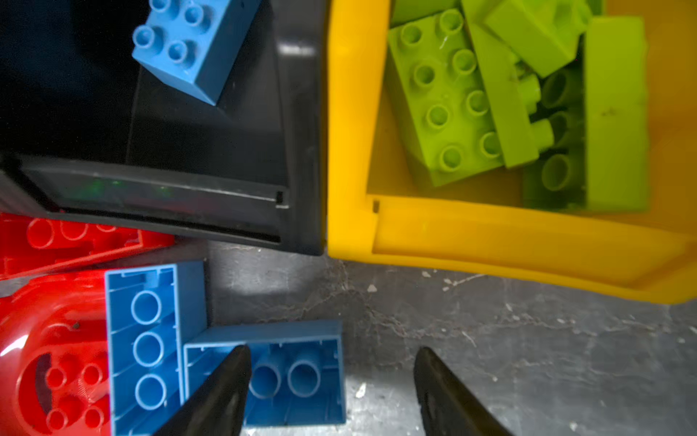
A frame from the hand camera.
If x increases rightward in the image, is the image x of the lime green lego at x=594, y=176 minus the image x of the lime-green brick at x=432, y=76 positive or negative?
Positive
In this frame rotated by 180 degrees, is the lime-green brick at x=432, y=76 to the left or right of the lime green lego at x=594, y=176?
Right
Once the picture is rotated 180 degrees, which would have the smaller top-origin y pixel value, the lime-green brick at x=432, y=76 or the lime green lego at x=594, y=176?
The lime green lego
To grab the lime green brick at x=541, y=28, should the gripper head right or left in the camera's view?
Right
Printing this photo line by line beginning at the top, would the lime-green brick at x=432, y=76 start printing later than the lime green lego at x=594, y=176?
No
